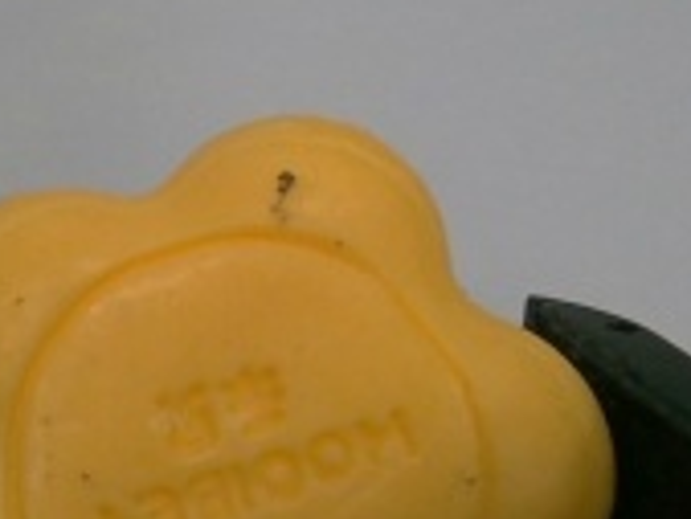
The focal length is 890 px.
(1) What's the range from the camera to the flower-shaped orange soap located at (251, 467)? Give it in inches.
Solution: about 2.5 in
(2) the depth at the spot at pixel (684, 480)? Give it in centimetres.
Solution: about 7.9 cm
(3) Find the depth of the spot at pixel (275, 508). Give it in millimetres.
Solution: about 64 mm
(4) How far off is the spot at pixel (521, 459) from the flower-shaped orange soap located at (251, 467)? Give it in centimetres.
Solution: about 2.1 cm
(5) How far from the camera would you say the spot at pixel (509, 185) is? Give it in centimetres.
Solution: about 21.4 cm
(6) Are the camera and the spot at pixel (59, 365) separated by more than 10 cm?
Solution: nope
